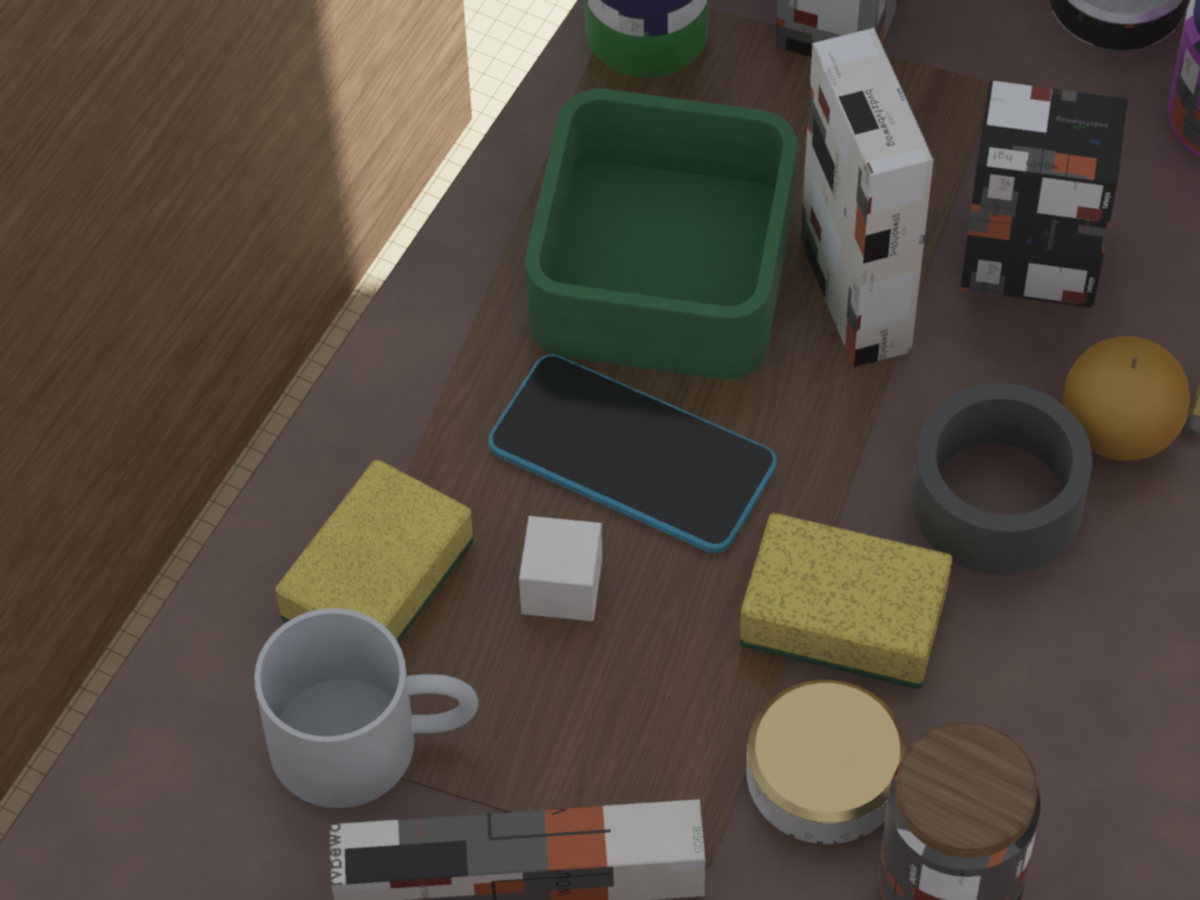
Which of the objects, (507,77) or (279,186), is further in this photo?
(507,77)

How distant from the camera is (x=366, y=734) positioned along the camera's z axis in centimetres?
178.8

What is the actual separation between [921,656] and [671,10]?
0.448 m

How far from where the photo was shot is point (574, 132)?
203.2 cm

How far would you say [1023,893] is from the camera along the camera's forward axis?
1.819m

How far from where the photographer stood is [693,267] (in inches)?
79.93

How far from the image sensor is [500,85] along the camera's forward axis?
303.1 centimetres

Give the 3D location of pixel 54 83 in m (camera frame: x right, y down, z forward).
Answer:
(-0.358, -0.240, 2.252)

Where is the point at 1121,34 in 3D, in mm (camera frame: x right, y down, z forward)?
(319, -254, 2098)

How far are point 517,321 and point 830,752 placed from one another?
1.144 feet

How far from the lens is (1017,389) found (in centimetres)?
193.0

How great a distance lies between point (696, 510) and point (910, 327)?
0.168 meters

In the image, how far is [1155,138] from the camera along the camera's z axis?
2.082 metres

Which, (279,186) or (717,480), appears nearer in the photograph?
(717,480)

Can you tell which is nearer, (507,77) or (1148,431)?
(1148,431)

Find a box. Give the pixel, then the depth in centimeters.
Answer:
[864, 196], 186.1 centimeters

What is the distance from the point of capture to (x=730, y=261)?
2.032 m
